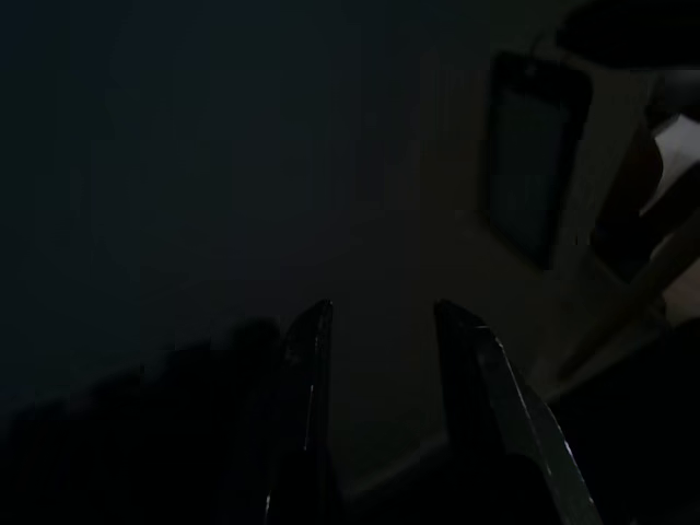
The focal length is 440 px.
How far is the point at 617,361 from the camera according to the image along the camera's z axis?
0.88 m

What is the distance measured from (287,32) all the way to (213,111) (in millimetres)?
57

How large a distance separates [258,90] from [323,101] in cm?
4.0

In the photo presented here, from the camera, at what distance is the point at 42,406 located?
0.976 feet

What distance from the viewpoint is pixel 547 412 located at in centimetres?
7.3

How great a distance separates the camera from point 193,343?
32.9 cm

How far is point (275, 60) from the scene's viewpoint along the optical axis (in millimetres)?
233

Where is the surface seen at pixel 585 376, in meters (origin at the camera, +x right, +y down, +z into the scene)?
(0.474, 0.228, 0.866)

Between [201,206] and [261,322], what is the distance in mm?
118

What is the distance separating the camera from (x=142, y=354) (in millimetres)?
313

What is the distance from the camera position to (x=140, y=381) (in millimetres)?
326

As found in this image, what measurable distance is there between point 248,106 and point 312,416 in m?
0.21

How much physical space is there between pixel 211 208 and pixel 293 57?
10.1 cm

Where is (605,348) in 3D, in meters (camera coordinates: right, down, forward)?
(0.525, 0.175, 0.887)

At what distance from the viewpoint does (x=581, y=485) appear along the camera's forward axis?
0.206ft

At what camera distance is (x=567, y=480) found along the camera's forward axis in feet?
0.21

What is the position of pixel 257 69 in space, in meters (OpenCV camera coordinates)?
(-0.049, -0.103, 0.232)

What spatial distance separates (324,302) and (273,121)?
17.8cm
